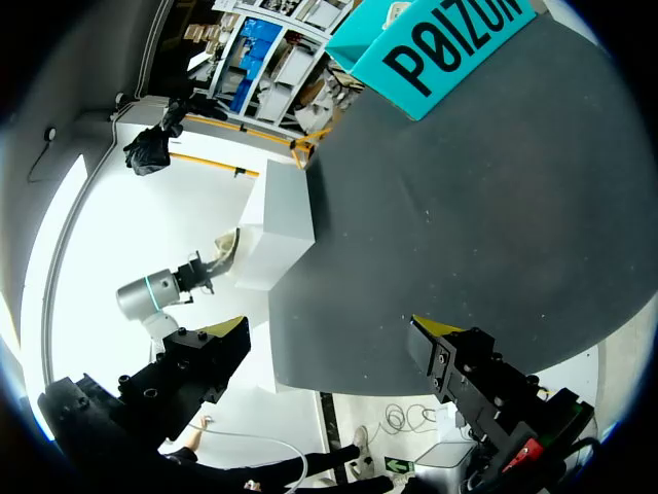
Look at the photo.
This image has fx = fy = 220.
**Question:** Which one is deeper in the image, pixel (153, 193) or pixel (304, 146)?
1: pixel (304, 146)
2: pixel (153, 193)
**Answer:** 1

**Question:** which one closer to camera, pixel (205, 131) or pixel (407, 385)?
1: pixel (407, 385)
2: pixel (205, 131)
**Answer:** 1

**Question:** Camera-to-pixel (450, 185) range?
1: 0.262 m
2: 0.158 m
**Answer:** 1

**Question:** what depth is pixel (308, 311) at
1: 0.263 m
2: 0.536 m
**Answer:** 2

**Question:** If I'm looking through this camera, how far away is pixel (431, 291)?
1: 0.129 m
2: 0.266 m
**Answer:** 2

